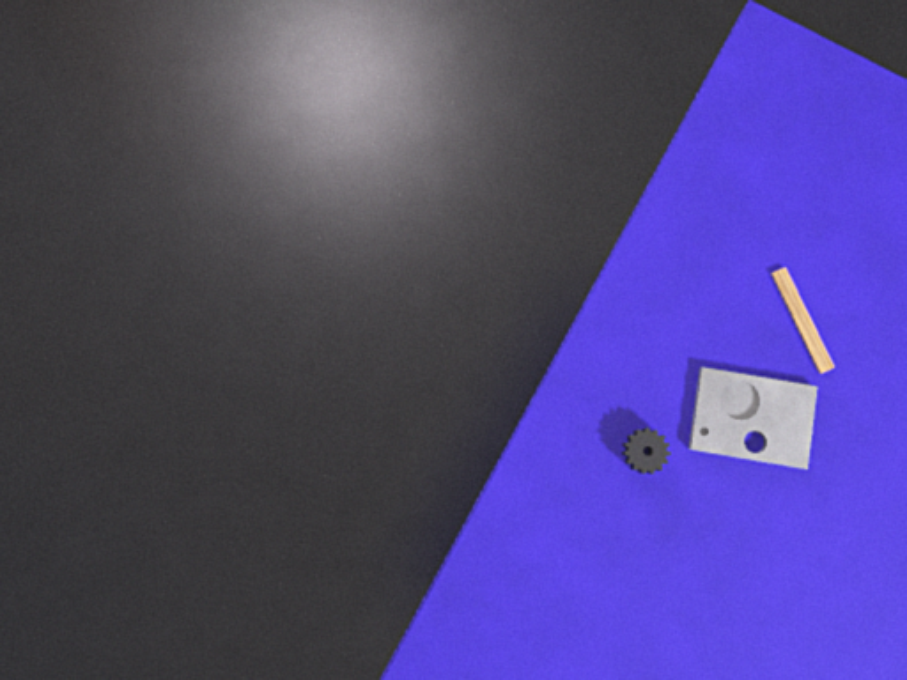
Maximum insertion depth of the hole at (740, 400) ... 0.004 meters
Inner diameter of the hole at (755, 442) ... 0.021 meters
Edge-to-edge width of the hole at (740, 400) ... 0.035 meters
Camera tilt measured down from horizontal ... 83°
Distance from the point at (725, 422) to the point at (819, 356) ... 0.106 meters
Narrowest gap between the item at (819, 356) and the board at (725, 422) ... 0.013 meters
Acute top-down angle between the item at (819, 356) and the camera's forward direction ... 22°
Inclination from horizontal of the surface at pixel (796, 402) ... 0°
